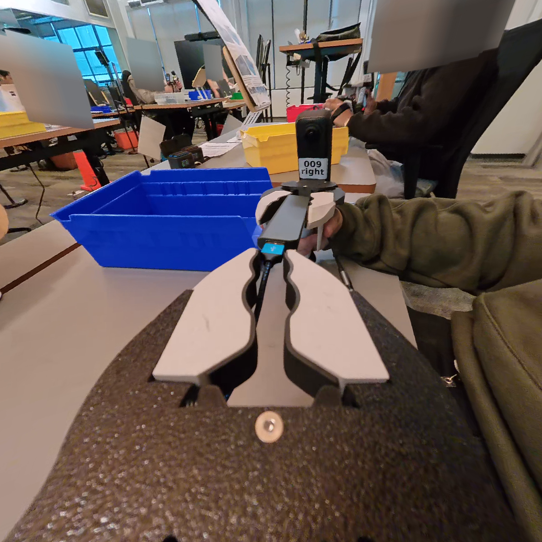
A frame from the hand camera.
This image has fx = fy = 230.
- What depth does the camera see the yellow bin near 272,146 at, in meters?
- 0.631 meters
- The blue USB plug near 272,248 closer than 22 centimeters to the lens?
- yes
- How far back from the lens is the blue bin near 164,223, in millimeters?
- 301 millimeters
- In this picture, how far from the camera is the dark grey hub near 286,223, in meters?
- 0.182 meters
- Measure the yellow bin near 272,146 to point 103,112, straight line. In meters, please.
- 5.171 meters
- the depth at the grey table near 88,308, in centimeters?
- 31.7 centimeters
